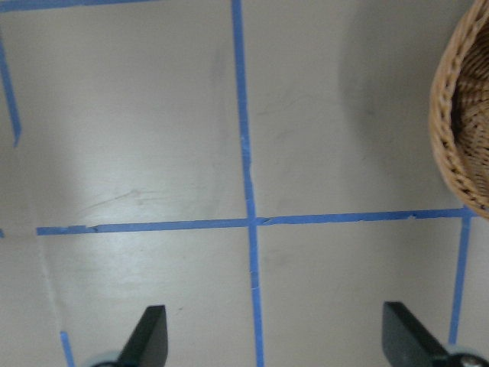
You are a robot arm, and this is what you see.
- From where the fingers are now, what move reaches the wicker basket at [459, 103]? Give all three directions. Measure in mm.
- 196 millimetres right; 114 millimetres up; 200 millimetres forward
